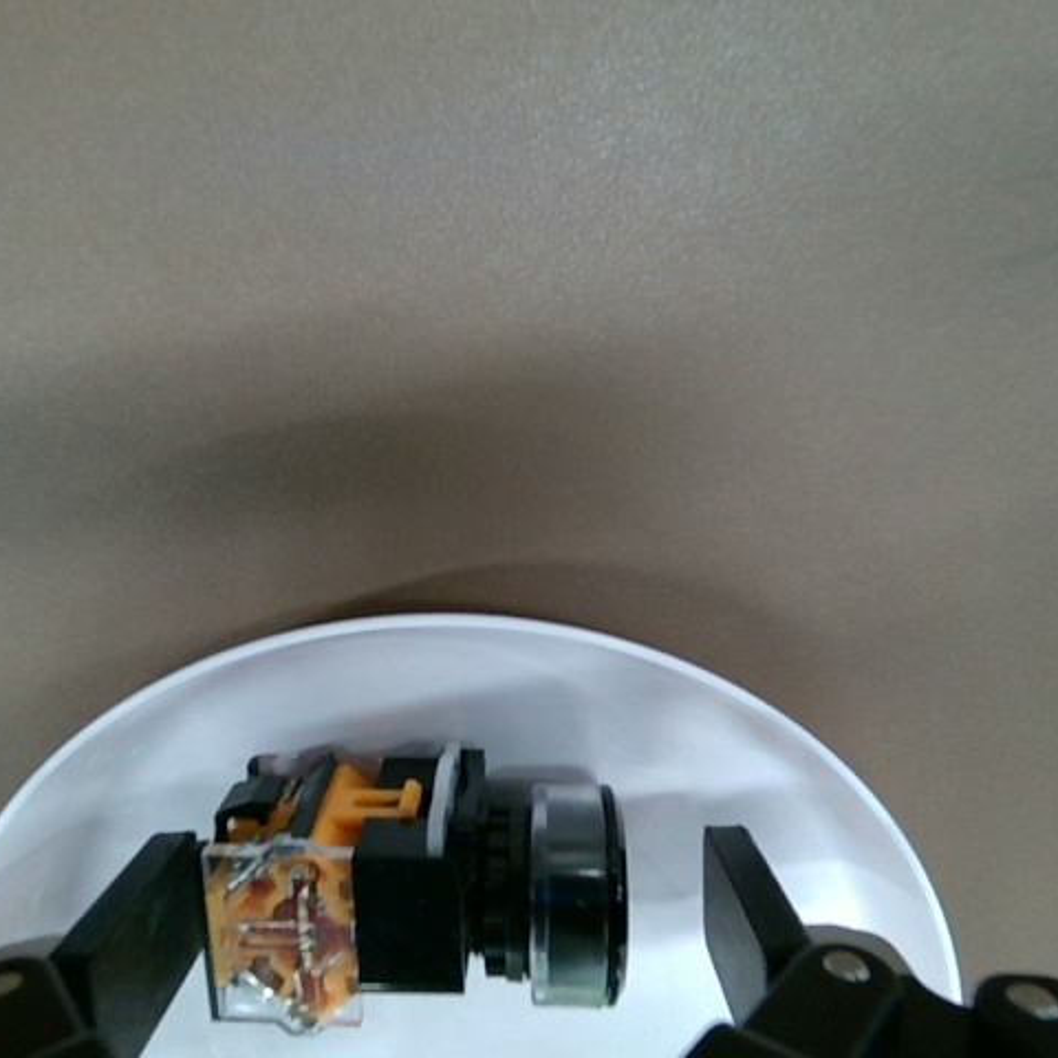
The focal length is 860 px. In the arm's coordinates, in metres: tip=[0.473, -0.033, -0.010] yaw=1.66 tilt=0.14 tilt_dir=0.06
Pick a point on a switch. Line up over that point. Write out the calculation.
Switch: pixel (426, 882)
Spot straight below the gripper: (450, 842)
Error right in the image ~ -0.002 m
Error up in the image ~ 0.014 m, after correcting for the viewing angle (in raw pixels, the point is below the landing spot)
Image right, in the arm's axes = (cos(yaw), sin(yaw)) = (cos(1.66), sin(1.66)) = (-0.089, 0.996)
Image up, in the arm's axes = (-sin(yaw), cos(yaw)) = (-0.996, -0.089)
Move = error right * image right + error up * image up = -0.002 * (-0.089, 0.996) + 0.014 * (-0.996, -0.089) = (-0.014, -0.003) m
Goal = tip + move = (0.473, -0.033) + (-0.014, -0.003) = (0.459, -0.036) m
Length of the move = sqrt((-0.014)**2 + (-0.003)**2) = 0.014 m
Lined up already (within 0.02 m)? 0.014 < 0.02, so yes
